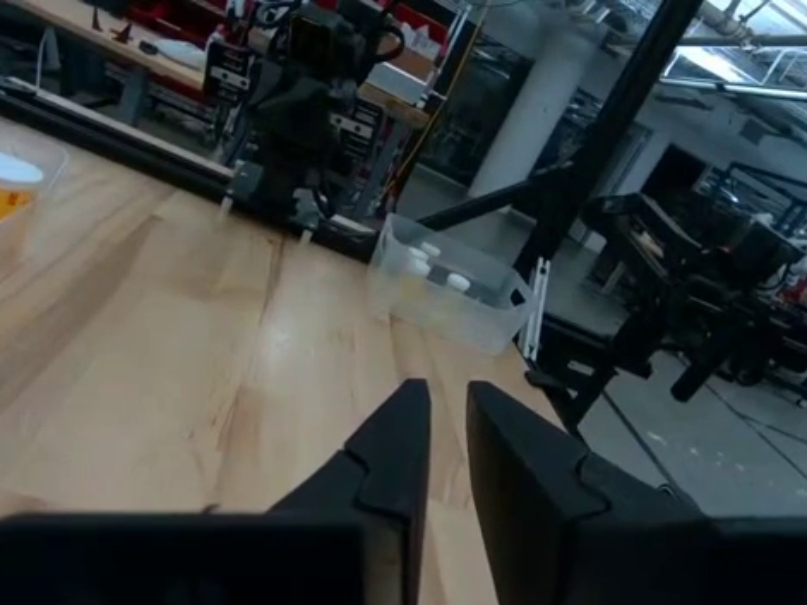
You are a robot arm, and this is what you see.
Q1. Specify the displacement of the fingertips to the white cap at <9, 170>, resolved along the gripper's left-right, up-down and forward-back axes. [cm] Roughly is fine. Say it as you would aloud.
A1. Left by twenty-eight centimetres / up by two centimetres / forward by twenty-nine centimetres.

